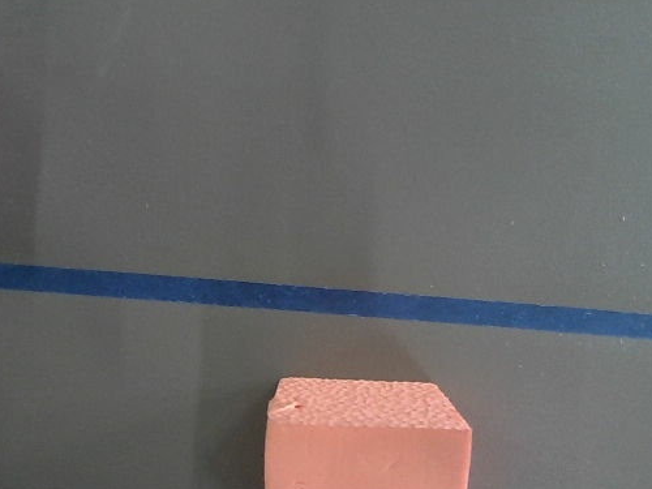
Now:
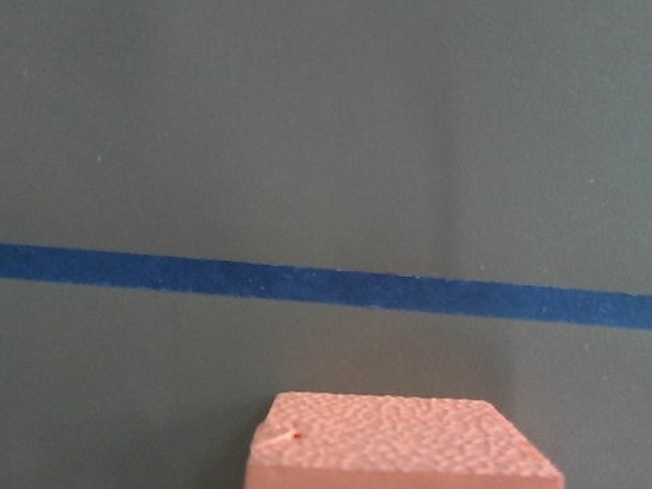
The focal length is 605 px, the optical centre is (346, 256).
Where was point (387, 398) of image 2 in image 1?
[361, 381]
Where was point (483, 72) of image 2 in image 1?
[432, 141]
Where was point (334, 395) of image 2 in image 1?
[322, 380]
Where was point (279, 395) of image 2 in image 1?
[282, 380]
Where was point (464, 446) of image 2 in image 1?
[411, 412]
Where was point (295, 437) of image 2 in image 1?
[296, 407]
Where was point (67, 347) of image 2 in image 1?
[123, 346]
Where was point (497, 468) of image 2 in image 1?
[429, 425]
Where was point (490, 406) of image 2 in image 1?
[435, 386]
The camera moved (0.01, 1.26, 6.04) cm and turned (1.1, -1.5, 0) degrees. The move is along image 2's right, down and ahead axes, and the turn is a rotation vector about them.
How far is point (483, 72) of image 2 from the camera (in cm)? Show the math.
Match in image 1: (432, 141)
Lens distortion: small
Without the rotation = (432, 141) rotated by (-1.1, 1.5, 0) degrees = (448, 153)
Disparity in y = 153 - 72 = 81 px
Pixels from centre = 153 - 256 = -103 px
Depth = (focal length * move down - pixels from centre * move ahead) / disparity = (605 * 1.26 - (-103) * 6.04) / 81 = (762.3 - (-622.12)) / 81 = 1384.42 / 81 = 17.1 cm
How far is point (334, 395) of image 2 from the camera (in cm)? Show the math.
Match in image 1: (322, 380)
Lens distortion: small
Without the rotation = (322, 380) rotated by (-1.1, 1.5, 0) degrees = (338, 392)
Disparity in x = 338 - 334 = 4 px, too small to triangulate
Estimated depth ≈ 16.7 cm
